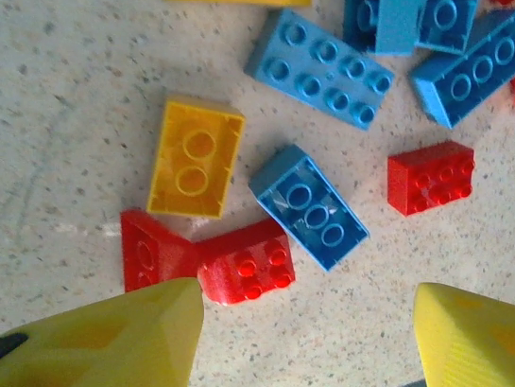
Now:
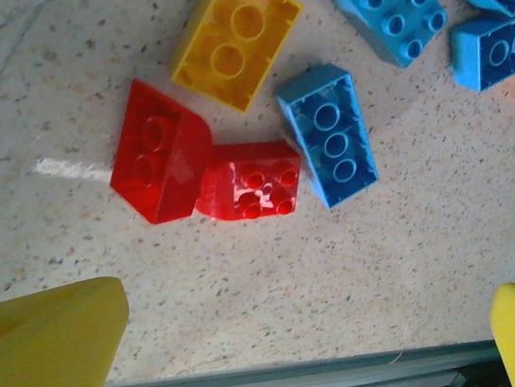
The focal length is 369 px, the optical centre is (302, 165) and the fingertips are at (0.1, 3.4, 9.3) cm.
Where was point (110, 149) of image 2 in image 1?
[119, 267]
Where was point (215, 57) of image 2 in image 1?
[179, 181]
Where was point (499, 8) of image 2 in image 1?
[445, 50]
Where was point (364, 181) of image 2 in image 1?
[355, 238]
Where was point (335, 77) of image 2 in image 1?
[297, 160]
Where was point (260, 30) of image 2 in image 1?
[213, 147]
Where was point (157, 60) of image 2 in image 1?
[138, 186]
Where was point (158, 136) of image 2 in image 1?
[148, 258]
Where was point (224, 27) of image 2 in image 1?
[180, 157]
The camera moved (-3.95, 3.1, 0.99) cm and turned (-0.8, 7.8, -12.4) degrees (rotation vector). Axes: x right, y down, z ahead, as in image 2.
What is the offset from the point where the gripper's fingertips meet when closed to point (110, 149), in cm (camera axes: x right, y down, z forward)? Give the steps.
Same point in image 1: (119, 267)
Lens distortion: small
With the camera's turn undone = (119, 267) rotated by (0.8, -7.8, 12.4) degrees = (33, 219)
Parallax in x = 33 - 110 = -77 px
Pixels from centre = 33 - 302 = -269 px
Depth = (focal length · move right - pixels from centre · move ahead) / parallax = (369 · (-3.95) - (-269) · 0.99) / (-77) = (-1457.55 - (-266.31)) / (-77) = -1191.24 / (-77) = 15.5 cm
Right of the camera = (x - centre x) · depth / focal length = (110 - 302) · 15.5 / 369 = -8.1 cm
Down from the camera = (y - centre y) · depth / focal length = (149 - 165) · 15.5 / 369 = -0.7 cm
From the fingertips = (right, down, depth) - fingertips = (-8.1, -0.7, 15.5) - (0.1, 3.4, 9.3) = (-8.2, -4.1, 6.2) cm
Between the fingers? no
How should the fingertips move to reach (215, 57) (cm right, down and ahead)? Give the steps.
Same point in image 1: (179, 181)
Lens distortion: small
With the camera's turn undone = (179, 181) rotated by (0.8, -7.8, 12.4) degrees = (120, 143)
Parallax in x = 120 - 215 = -95 px
Pixels from centre = 120 - 302 = -182 px
Depth = (focal length · move right - pixels from centre · move ahead) / parallax = (369 · (-3.95) - (-182) · 0.99) / (-95) = (-1457.55 - (-180.18)) / (-95) = -1277.37 / (-95) = 13.4 cm
Right of the camera = (x - centre x) · depth / focal length = (215 - 302) · 13.4 / 369 = -3.2 cm
Down from the camera = (y - centre y) · depth / focal length = (57 - 165) · 13.4 / 369 = -3.9 cm
From the fingertips = (right, down, depth) - fingertips = (-3.2, -3.9, 13.4) - (0.1, 3.4, 9.3) = (-3.3, -7.3, 4.1) cm
Between the fingers? no
